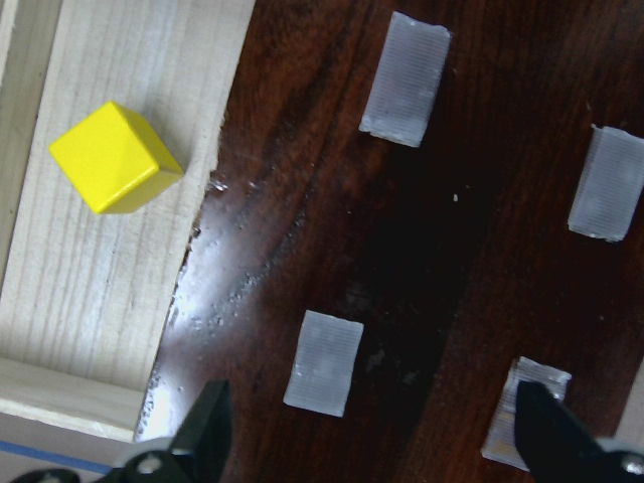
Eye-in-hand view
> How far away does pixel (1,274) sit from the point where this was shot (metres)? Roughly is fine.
0.32
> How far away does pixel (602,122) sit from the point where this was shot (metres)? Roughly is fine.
0.25
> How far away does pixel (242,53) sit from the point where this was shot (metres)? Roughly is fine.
0.24
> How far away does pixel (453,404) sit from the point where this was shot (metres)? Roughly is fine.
0.25
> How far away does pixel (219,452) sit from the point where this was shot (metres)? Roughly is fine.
0.13
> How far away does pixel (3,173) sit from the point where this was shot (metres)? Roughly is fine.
0.30
